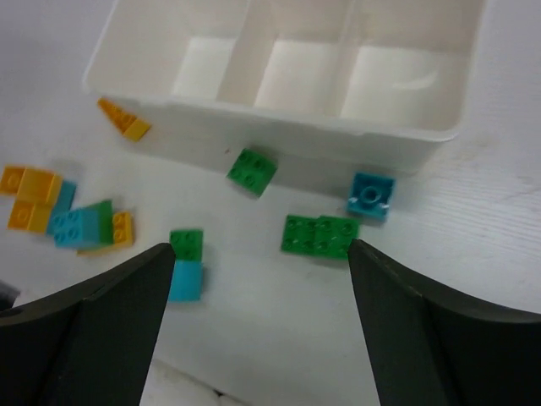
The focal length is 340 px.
(1) Suppose a hand passes sideways just in front of the lens, blocking the yellow lego at (29, 216) earlier than the green lego at (252, 171). From which side, left or right, did it enter?
Solution: Left
(2) Putting the green lego at (252, 171) into the spot the cyan lego at (370, 194) currently occupies means moving it which way in the image, right or left?
Solution: Right
(3) If this photo were flipped top to bottom, would the yellow lego at (29, 216) appear to the right or left of the green brick at (299, 228)?
Solution: Left
